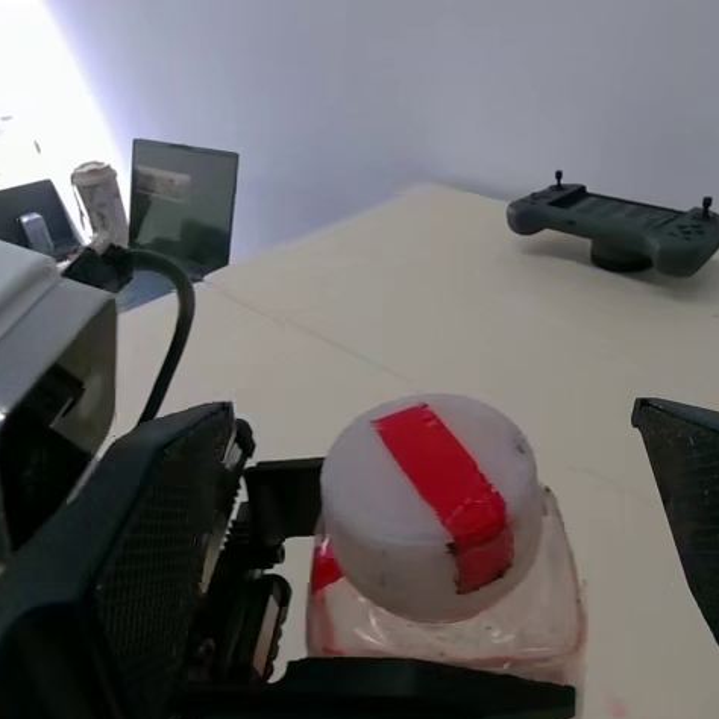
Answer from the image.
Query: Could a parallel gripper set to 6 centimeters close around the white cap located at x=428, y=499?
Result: Yes
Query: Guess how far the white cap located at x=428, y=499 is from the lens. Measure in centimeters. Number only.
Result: 8.7
